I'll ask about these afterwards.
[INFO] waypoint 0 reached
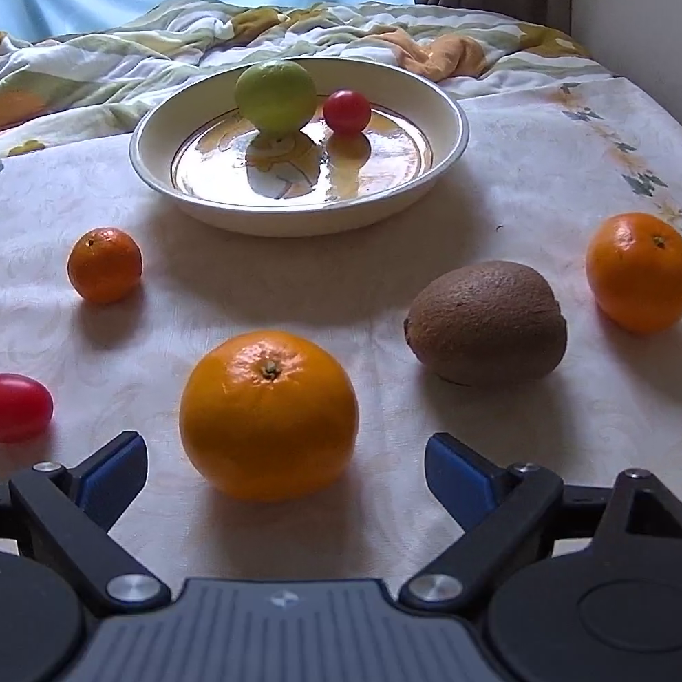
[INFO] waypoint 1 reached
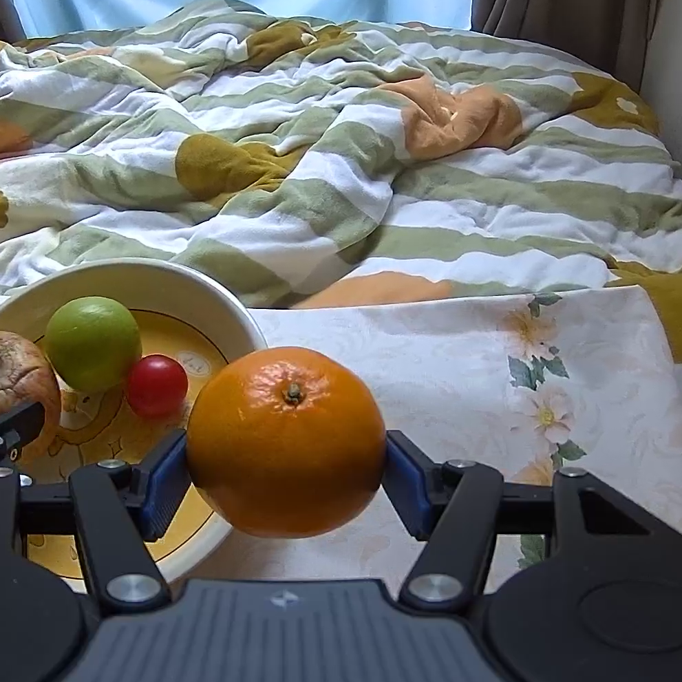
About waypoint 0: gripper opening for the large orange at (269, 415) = 5.5 centimeters.
